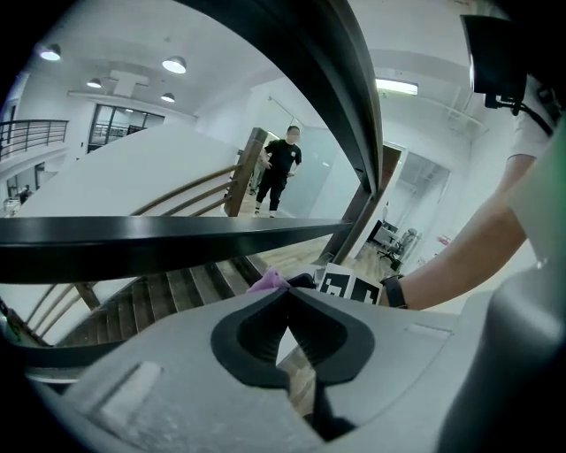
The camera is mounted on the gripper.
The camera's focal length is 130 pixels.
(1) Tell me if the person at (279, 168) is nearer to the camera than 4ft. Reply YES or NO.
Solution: NO
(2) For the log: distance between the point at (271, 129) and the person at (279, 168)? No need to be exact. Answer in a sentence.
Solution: The distance of the point at (271, 129) from the person at (279, 168) is about 5ft.
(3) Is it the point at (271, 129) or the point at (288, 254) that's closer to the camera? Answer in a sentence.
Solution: Comparing the point at (271, 129) with the point at (288, 254), the nearer to the camera is the point at (288, 254).
